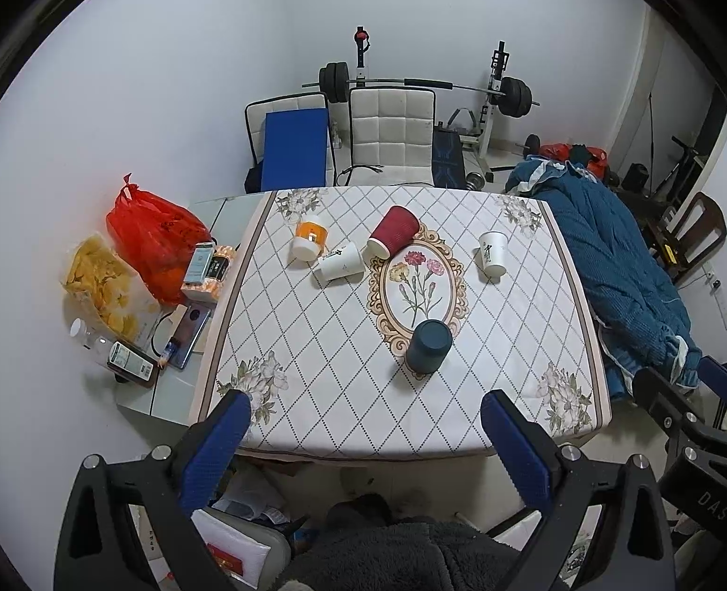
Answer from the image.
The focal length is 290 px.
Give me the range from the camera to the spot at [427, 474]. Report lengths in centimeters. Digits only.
97.7
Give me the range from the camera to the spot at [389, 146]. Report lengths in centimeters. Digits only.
128.3
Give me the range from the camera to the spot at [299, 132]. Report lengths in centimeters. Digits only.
112.3
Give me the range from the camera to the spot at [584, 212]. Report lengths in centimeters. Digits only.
127.5
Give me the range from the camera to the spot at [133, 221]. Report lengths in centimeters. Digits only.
48.5
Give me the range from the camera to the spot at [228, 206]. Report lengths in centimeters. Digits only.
80.4
